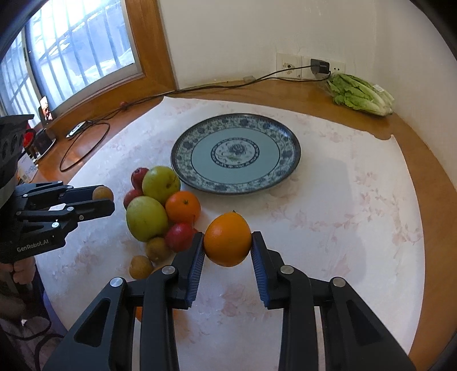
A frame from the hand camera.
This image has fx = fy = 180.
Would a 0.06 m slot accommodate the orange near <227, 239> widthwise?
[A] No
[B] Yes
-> [B] Yes
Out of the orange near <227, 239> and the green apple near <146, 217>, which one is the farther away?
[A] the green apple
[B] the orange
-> [A] the green apple
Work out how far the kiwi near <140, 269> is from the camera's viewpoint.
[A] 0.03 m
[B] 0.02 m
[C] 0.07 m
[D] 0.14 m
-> [D] 0.14 m
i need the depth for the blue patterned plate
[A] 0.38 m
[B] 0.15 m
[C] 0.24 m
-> [C] 0.24 m
